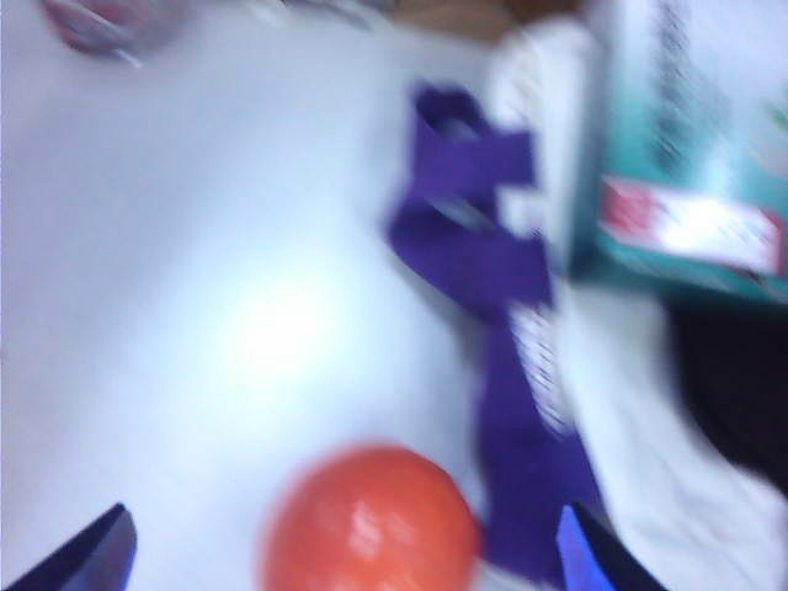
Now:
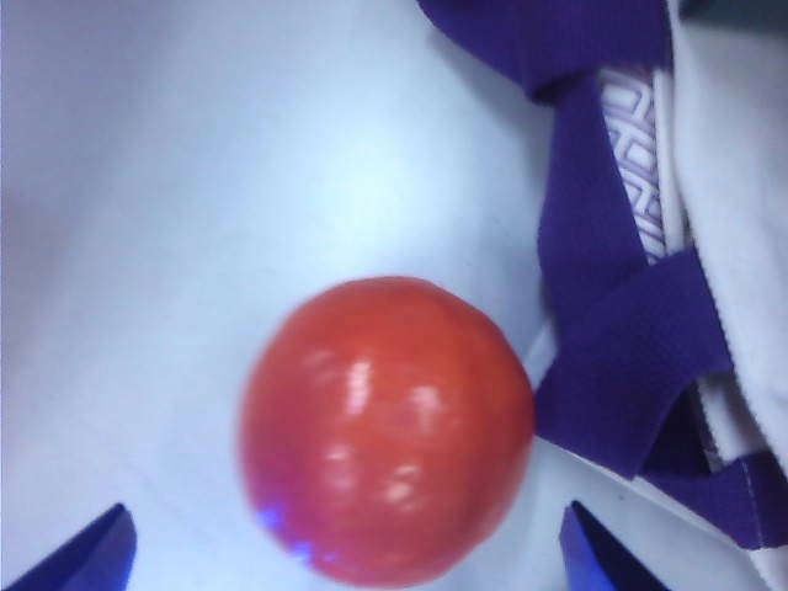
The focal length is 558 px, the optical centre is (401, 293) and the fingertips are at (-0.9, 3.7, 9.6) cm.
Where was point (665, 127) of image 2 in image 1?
[560, 350]
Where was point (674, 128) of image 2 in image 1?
[564, 349]
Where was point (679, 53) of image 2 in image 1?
[566, 302]
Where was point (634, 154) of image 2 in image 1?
[541, 363]
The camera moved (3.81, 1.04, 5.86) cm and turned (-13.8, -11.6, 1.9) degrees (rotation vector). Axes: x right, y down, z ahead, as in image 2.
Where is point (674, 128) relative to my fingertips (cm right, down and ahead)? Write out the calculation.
In image 1: (564, 349)
Lens distortion: small
Without the rotation = (564, 349) rotated by (13.8, 11.6, -1.9) degrees = (698, 204)
Disparity in y = 204 - 128 = 76 px
Pixels from centre = 204 - 293 = -89 px
Depth = (focal length × move down - pixels from centre × move ahead) / disparity = (558 × 1.04 - (-89) × 5.86) / 76 = (580.32 - (-521.54)) / 76 = 1101.86 / 76 = 14.5 cm
Right of the camera = (x - centre x) × depth / focal length = (674 - 401) × 14.5 / 558 = 7.1 cm
Down from the camera = (y - centre y) × depth / focal length = (128 - 293) × 14.5 / 558 = -4.3 cm
Offset = (right, down, depth) - fingertips = (7.1, -4.3, 14.5) - (-0.9, 3.7, 9.6) = (8.0, -8.0, 4.9) cm
Would the fingertips close on that exact spot? no
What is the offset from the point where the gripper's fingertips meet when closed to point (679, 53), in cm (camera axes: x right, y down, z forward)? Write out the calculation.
In image 1: (566, 302)
Lens distortion: small
Without the rotation = (566, 302) rotated by (13.8, 11.6, -1.9) degrees = (704, 151)
Disparity in y = 151 - 53 = 98 px
Pixels from centre = 151 - 293 = -142 px
Depth = (focal length × move down - pixels from centre × move ahead) / disparity = (558 × 1.04 - (-142) × 5.86) / 98 = (580.32 - (-832.12)) / 98 = 1412.44 / 98 = 14.4 cm
Right of the camera = (x - centre x) × depth / focal length = (679 - 401) × 14.4 / 558 = 7.2 cm
Down from the camera = (y - centre y) × depth / focal length = (53 - 293) × 14.4 / 558 = -6.2 cm
Offset = (right, down, depth) - fingertips = (7.2, -6.2, 14.4) - (-0.9, 3.7, 9.6) = (8.1, -9.9, 4.8) cm
Would the fingertips close on that exact spot? no
